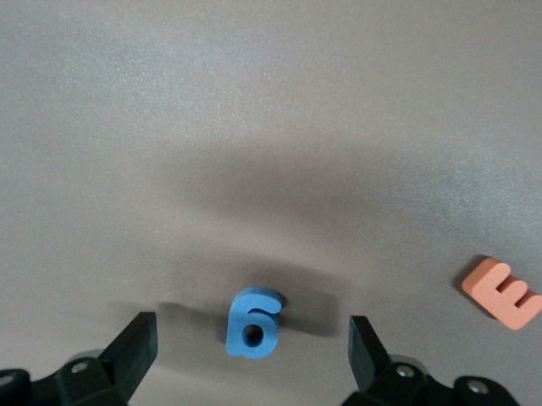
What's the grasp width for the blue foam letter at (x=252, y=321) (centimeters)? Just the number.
2.3
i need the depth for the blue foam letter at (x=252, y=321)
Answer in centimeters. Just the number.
14.9
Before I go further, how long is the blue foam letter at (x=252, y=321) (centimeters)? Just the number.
3.4
